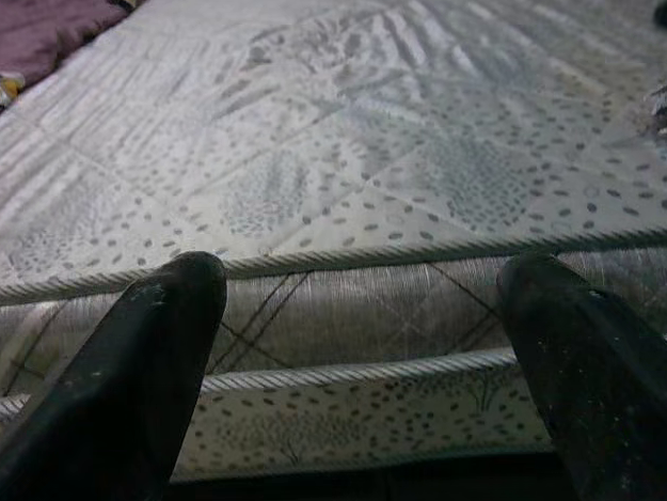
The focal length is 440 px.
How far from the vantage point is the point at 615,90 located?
0.361m

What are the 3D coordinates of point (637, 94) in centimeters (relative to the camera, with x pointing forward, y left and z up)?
(35.2, -24.8, 12.7)

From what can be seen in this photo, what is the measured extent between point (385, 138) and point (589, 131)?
0.149 m

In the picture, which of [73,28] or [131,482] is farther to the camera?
[73,28]

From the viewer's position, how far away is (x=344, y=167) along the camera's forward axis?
32.0 cm

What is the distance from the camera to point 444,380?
27.1 cm

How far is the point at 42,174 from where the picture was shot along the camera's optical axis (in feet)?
1.263

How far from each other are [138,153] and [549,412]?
39.4 centimetres

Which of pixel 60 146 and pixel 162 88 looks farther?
pixel 162 88

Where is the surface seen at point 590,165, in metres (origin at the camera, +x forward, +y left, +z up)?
(0.286, -0.171, 0.057)

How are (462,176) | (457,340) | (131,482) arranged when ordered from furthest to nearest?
(462,176), (457,340), (131,482)

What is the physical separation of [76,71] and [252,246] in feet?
1.763

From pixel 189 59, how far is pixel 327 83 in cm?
25.0

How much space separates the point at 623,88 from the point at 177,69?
19.50 inches

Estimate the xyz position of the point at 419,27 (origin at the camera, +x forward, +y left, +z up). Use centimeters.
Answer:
(55.9, -11.2, 28.9)

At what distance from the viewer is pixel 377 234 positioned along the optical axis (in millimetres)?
260

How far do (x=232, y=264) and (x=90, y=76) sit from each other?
501 mm

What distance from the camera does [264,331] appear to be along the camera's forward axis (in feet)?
0.814

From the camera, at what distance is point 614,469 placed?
0.061 metres

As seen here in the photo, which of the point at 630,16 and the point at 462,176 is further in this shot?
the point at 630,16

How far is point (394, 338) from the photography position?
246 mm

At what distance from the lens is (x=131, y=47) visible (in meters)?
0.675

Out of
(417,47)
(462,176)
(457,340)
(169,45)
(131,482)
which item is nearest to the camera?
(131,482)
